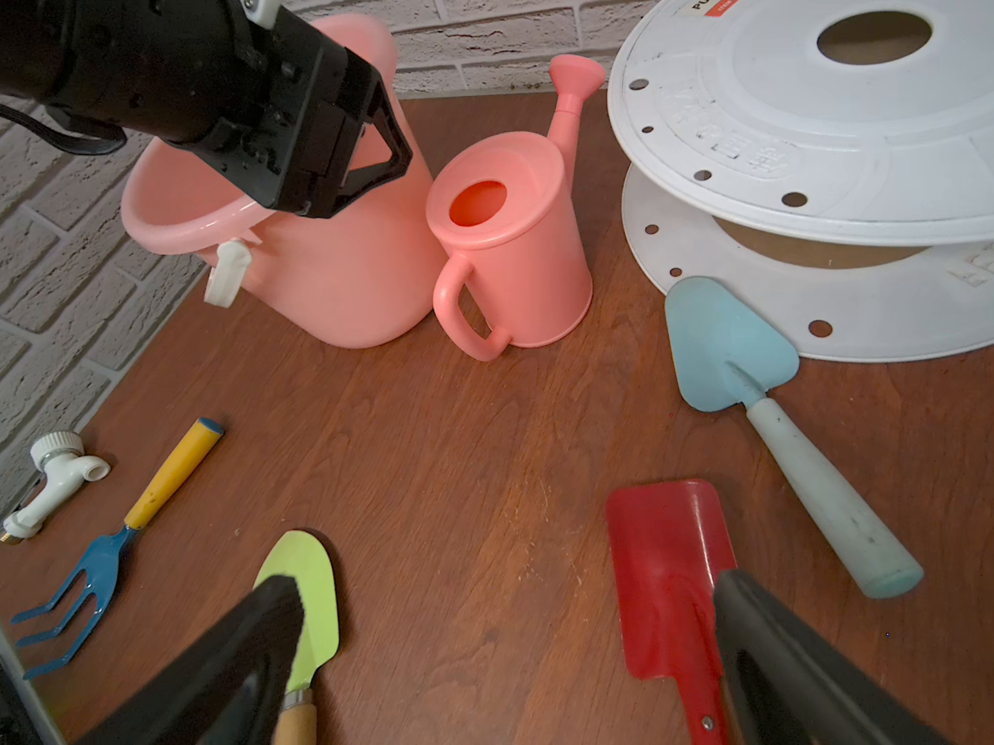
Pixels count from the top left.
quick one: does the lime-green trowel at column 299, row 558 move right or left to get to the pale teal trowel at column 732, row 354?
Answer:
right
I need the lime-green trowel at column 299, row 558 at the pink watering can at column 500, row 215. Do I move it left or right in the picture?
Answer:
right
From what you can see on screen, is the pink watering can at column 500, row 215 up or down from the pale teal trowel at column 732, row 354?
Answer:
up
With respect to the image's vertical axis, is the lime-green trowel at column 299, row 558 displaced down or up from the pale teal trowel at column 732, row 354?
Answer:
down
